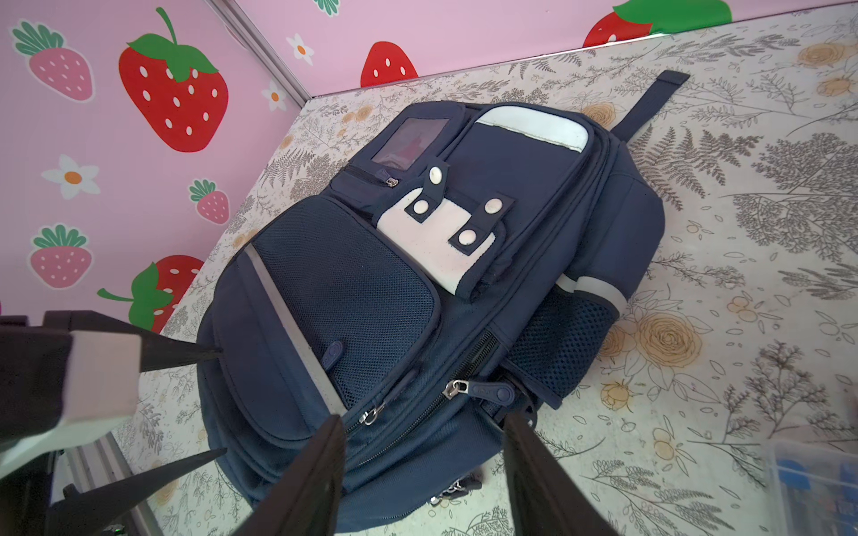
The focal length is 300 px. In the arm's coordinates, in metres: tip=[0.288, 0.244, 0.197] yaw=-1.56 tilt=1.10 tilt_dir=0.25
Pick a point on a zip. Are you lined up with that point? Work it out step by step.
Zip: at (487, 345)
Where the gripper would land, going straight down: (522, 455)
Error right in the image ≈ 0.004 m
Error up in the image ≈ 0.054 m
Image right, in the arm's axes = (cos(yaw), sin(yaw)) = (cos(-1.56), sin(-1.56)) = (0.011, -1.000)
Image up, in the arm's axes = (-sin(yaw), cos(yaw)) = (1.000, 0.011)
Move = error right × image right + error up × image up = 0.004 × (0.011, -1.000) + 0.054 × (1.000, 0.011) = (0.054, -0.003) m
Goal = tip + move = (0.288, 0.244) + (0.054, -0.003) = (0.342, 0.241) m
Length of the move = √(0.054² + (-0.003)²) = 0.054 m
Lined up (within 0.02 m)? 0.054 ≥ 0.02, so no
